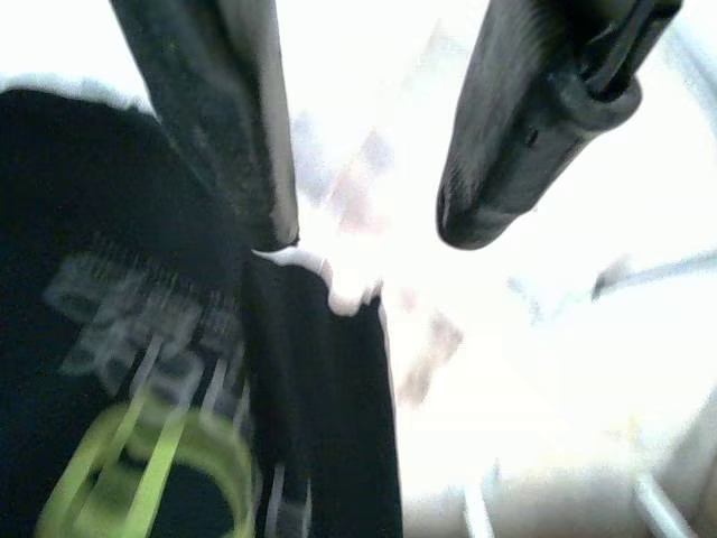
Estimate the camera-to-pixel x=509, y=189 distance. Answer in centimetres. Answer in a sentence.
From the lens, pixel x=509, y=189 is about 7.0 cm away.
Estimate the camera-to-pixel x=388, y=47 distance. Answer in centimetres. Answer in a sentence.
From the lens, pixel x=388, y=47 is about 66.0 cm away.
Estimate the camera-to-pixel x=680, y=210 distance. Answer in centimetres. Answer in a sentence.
From the lens, pixel x=680, y=210 is about 81.4 cm away.
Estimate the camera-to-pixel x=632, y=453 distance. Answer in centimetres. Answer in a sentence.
From the lens, pixel x=632, y=453 is about 107.6 cm away.
